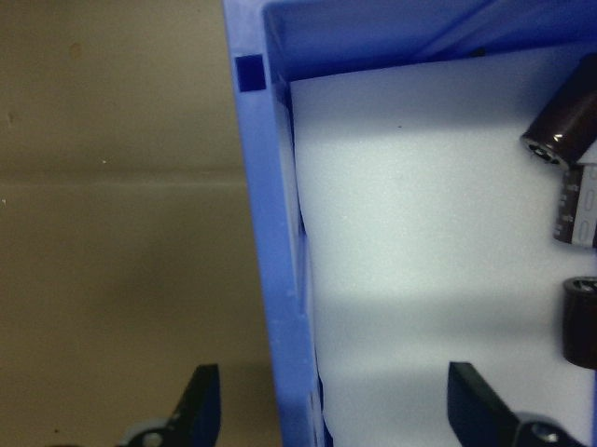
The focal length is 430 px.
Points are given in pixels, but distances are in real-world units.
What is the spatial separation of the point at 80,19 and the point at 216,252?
0.161 metres

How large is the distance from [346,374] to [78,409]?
7.67 inches

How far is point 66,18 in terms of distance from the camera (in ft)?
0.826

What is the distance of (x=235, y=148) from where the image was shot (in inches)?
10.51

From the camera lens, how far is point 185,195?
0.897 feet

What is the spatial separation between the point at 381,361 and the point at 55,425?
24.0cm

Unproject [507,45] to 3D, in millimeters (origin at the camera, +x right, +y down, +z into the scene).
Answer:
(105, -91, 219)

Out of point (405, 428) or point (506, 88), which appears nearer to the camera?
point (506, 88)

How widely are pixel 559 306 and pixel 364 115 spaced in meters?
0.166

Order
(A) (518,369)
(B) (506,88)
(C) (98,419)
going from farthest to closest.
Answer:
(C) (98,419) > (A) (518,369) > (B) (506,88)

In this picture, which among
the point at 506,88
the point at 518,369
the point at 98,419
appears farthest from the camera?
the point at 98,419

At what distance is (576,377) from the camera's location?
0.890 feet

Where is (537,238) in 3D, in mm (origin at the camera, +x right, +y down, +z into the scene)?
(138, 9, 252)

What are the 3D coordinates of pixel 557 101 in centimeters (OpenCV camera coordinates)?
(13.3, -6.3, 22.4)

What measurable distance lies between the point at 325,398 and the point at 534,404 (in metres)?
0.134

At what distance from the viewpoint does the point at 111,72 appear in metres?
0.258

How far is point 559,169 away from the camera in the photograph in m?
0.244

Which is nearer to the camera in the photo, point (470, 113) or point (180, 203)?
point (470, 113)

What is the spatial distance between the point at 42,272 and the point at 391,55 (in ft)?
0.841

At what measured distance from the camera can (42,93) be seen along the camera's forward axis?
0.857ft

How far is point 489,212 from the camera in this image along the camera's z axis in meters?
0.249

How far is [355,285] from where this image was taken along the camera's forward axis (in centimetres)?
26.0

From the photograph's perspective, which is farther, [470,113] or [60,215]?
[60,215]
